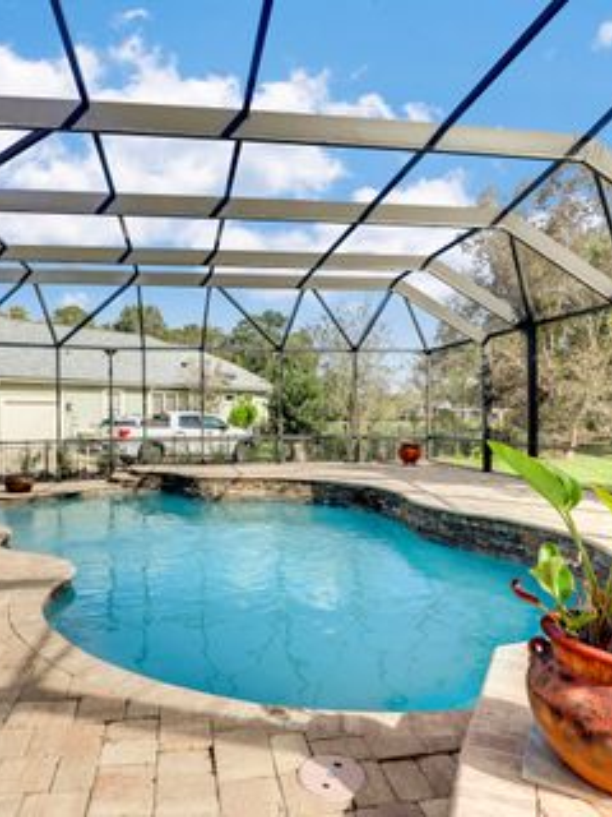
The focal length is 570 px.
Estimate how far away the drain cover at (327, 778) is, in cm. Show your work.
Edge pixels: (297, 777), (364, 777)
Actual size ~ 28.2 cm
Apparent size = 364 - 297 = 67 px
Depth = focal length * actual size / apparent size = 570 * 28.2 / 67 = 239.9 cm
